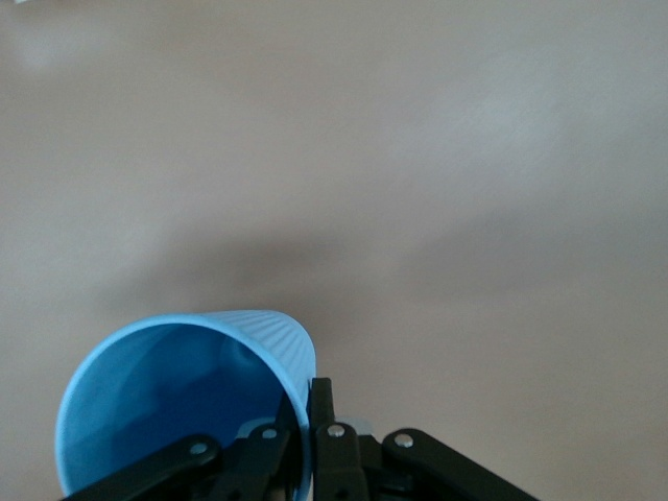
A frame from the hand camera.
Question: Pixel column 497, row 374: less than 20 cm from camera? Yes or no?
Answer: No

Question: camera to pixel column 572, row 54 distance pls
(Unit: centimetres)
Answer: 37.1 cm

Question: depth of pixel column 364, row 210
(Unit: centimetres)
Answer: 40.9 cm

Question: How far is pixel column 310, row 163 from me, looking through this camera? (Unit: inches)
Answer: 16.0 in

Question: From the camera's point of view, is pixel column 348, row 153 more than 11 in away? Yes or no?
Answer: Yes

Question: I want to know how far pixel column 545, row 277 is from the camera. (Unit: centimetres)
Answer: 40.5 cm

